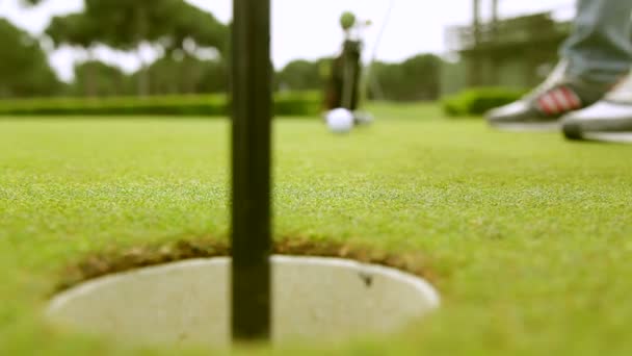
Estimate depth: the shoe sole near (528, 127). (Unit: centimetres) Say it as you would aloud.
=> One hundred ninety-nine centimetres.
